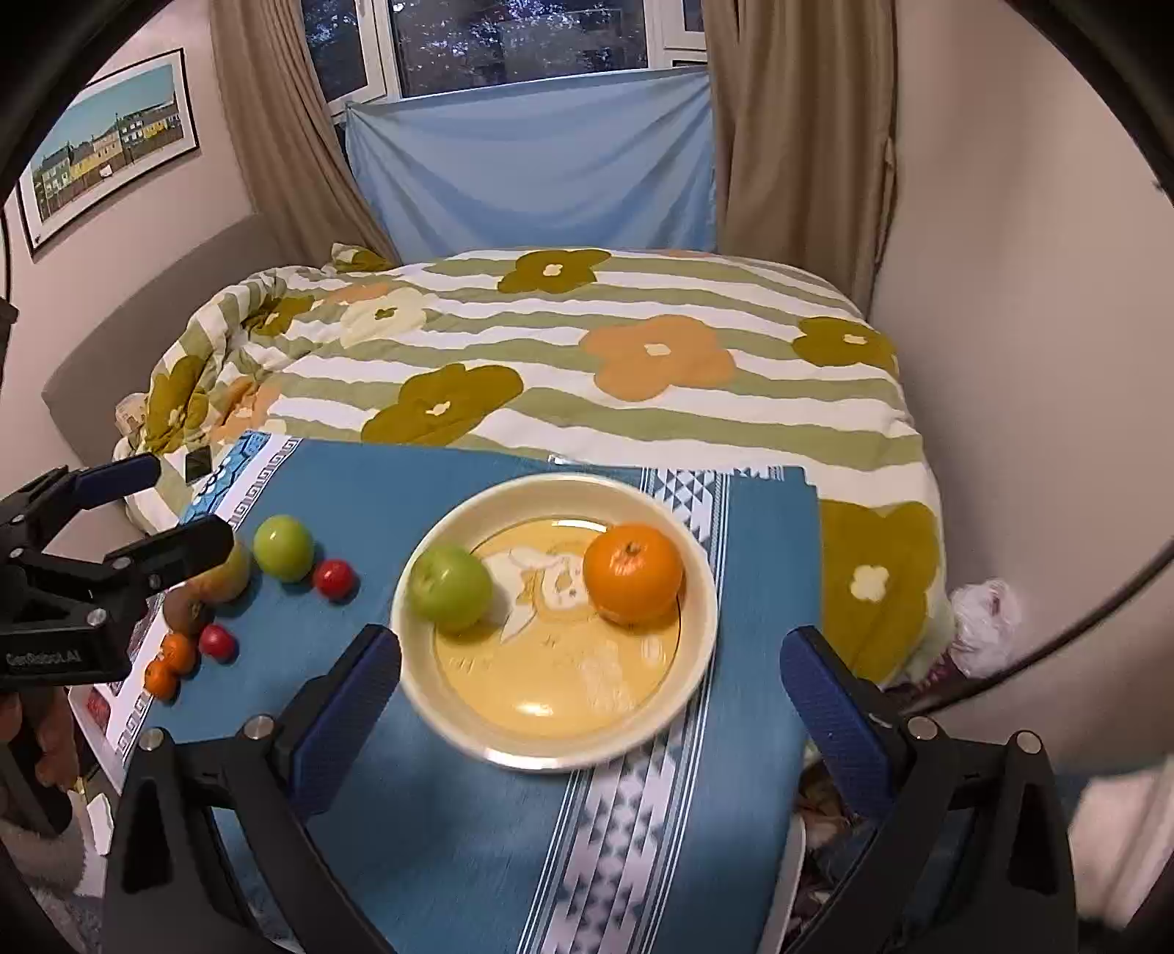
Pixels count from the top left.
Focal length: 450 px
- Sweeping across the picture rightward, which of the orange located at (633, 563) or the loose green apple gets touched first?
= the loose green apple
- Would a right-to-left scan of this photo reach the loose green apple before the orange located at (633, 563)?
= no
